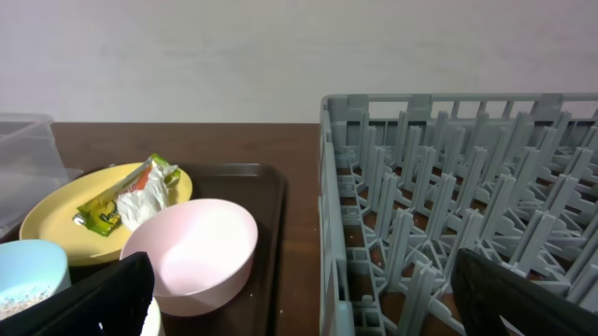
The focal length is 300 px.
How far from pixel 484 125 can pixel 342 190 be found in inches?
9.33

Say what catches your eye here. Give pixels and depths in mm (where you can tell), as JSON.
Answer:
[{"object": "wrapper", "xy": [132, 200], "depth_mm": 348}, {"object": "rack wall", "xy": [336, 188]}, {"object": "pink-white bowl", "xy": [192, 252], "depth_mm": 308}]

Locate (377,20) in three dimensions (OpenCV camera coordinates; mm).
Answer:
(139, -249, 512)

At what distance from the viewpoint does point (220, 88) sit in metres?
0.586

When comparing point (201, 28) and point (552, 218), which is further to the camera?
point (201, 28)

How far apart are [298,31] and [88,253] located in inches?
17.69

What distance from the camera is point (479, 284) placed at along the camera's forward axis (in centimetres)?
8.2

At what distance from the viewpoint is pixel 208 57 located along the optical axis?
0.558 metres

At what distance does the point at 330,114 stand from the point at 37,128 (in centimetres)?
38.6

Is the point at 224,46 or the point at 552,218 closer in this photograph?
the point at 552,218

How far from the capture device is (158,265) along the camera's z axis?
0.288 meters

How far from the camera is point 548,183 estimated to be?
407 mm

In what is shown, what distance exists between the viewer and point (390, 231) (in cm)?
32.0

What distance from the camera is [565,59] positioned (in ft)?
1.720

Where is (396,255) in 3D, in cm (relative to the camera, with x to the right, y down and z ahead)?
(8.3, 7.3, 25.0)

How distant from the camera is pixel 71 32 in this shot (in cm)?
55.3

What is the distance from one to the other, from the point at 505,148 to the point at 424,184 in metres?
0.183
